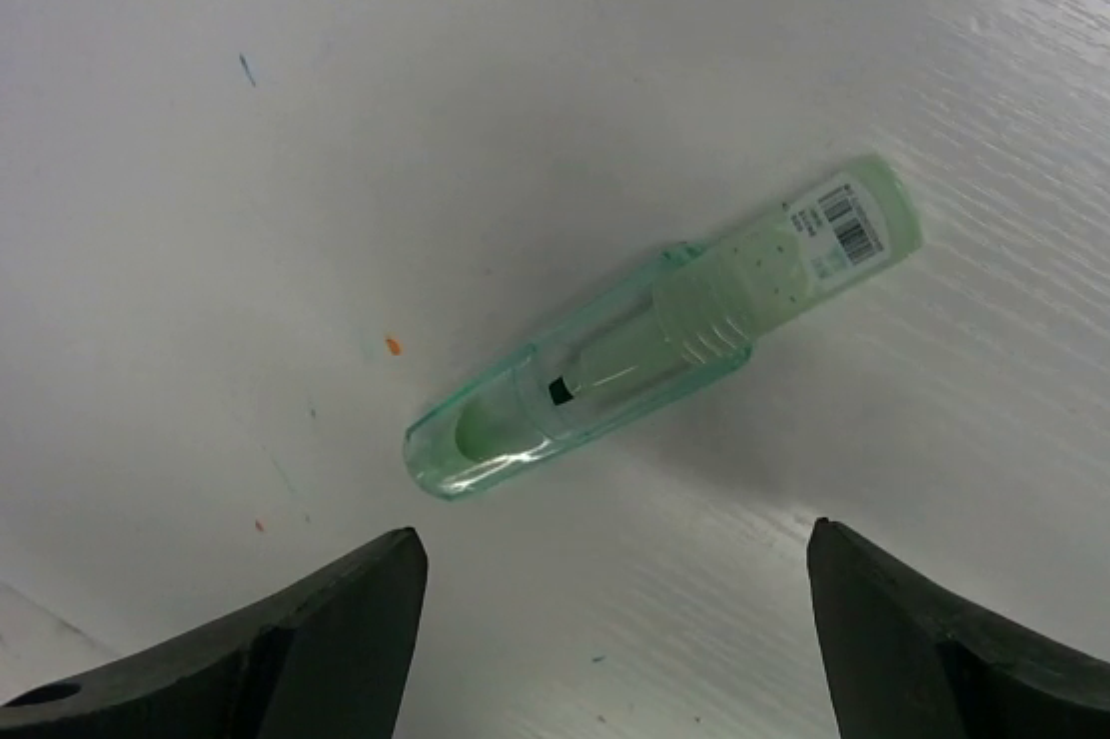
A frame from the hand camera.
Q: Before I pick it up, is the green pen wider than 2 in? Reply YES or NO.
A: NO
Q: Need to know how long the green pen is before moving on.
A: 4.8 in
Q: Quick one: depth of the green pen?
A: 6.2 in
